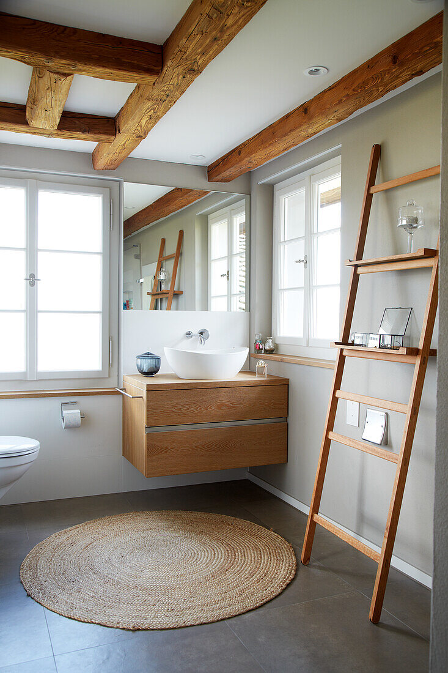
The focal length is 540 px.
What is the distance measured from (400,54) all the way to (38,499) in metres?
3.12

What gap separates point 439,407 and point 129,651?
1.38 metres

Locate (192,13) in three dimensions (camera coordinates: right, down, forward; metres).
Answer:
(-0.11, -1.11, 1.85)

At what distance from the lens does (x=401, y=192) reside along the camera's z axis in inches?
98.2

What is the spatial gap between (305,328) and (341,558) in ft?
4.50

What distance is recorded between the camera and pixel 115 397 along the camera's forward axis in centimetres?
359

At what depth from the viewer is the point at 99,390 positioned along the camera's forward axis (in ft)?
11.7

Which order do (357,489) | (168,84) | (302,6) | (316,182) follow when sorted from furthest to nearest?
(316,182)
(357,489)
(168,84)
(302,6)

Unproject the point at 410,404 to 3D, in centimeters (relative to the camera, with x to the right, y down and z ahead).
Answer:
(74, 27, 213)

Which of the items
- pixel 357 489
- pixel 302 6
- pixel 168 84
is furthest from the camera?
pixel 357 489

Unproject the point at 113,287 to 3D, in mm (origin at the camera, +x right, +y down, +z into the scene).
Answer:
(-750, -329, 3635)

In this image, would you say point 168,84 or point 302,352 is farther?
point 302,352

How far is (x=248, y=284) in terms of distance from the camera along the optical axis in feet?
12.9

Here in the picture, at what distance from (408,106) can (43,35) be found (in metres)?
1.58

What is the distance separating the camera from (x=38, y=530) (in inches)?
115

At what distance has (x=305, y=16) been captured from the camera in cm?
195

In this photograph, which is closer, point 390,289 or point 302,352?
point 390,289

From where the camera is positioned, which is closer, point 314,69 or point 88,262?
point 314,69

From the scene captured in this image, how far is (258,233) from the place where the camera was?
382 cm

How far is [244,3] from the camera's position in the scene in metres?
1.66

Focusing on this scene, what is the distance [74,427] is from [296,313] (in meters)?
1.61

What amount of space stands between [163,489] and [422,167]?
2.60 meters

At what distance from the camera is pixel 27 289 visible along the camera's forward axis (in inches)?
134
